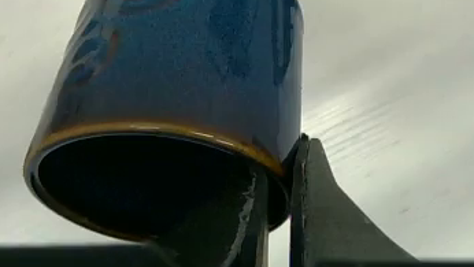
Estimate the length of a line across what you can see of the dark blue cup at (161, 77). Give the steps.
Real size ≈ 5.8 cm
Endpoints: (63, 62), (298, 99)
Size in pixels = √((298 − 63)² + (99 − 62)²) = 238 px
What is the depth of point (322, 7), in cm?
32.2
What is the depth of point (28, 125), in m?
0.267
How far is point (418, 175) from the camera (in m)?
0.350
